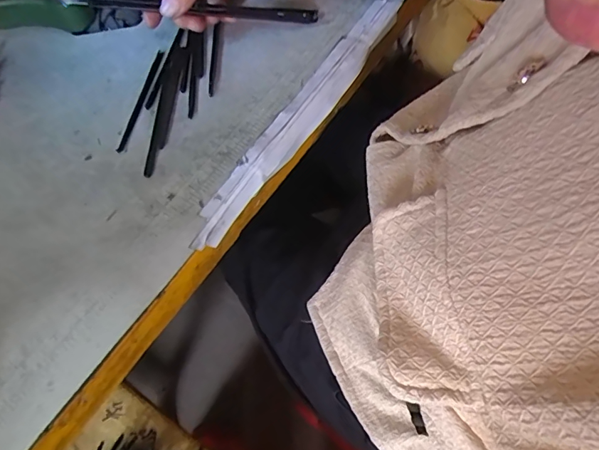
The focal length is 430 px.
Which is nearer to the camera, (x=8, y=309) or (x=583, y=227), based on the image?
(x=583, y=227)

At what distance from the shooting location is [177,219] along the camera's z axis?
0.955 feet

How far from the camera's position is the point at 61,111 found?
13.13 inches

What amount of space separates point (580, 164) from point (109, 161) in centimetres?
28.5

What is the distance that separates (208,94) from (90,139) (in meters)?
0.092

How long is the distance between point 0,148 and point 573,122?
0.353m

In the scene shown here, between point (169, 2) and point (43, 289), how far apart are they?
22.5 centimetres

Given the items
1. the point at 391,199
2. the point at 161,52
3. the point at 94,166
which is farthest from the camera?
the point at 161,52

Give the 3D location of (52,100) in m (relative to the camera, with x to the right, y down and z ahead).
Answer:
(-0.189, -0.095, 0.338)

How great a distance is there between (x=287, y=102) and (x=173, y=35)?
0.120 m

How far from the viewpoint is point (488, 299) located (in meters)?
0.165

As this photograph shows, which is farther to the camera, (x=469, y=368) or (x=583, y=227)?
(x=469, y=368)

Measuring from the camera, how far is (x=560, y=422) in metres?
0.125

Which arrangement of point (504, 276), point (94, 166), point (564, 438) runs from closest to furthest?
point (564, 438)
point (504, 276)
point (94, 166)

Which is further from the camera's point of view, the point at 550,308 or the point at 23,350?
the point at 23,350

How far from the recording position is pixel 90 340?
25.7 centimetres

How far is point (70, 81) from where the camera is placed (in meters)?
0.345

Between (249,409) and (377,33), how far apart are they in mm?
828

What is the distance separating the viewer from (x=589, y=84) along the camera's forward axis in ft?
0.523

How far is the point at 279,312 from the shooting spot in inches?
16.81

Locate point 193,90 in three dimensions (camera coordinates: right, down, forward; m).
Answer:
(-0.083, -0.104, 0.342)

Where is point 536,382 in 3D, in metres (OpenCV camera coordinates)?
(0.081, 0.054, 0.143)

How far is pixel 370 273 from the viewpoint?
33.8cm
